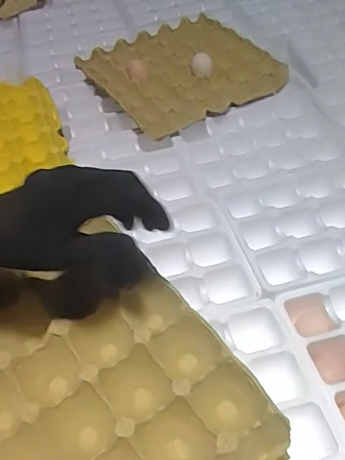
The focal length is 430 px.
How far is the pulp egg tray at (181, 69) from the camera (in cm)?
79.1
